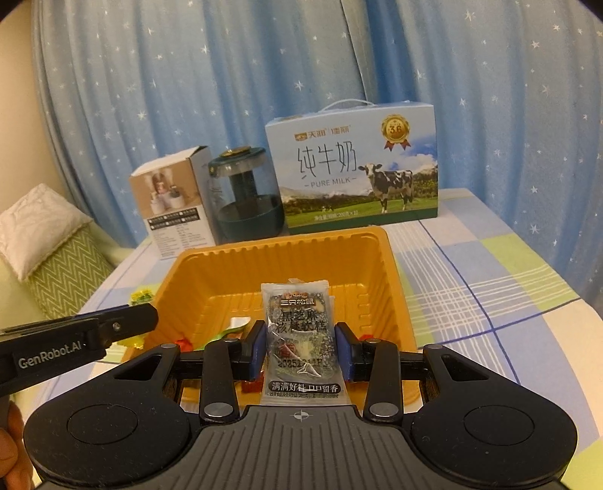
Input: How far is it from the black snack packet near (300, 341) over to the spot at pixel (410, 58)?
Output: about 614 mm
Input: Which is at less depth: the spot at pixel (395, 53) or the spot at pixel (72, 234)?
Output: the spot at pixel (395, 53)
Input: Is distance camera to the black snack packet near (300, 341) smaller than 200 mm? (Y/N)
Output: Y
